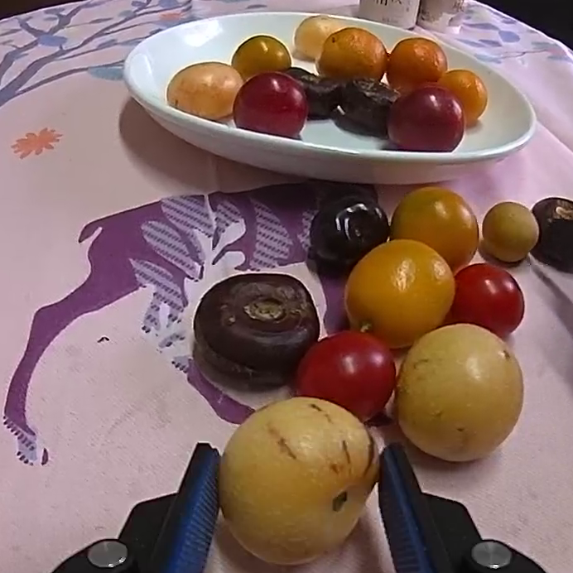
Is the pale yellow fruit at (x=297, y=474)'s width under 2cm? Answer yes or no. No.
Work out how far the pale yellow fruit at (x=297, y=474) is from the camera's viewpoint. About 10.5cm.
Kindly provide the distance between the pale yellow fruit at (x=297, y=474) and the white plate at (x=325, y=152). About 14.1cm.
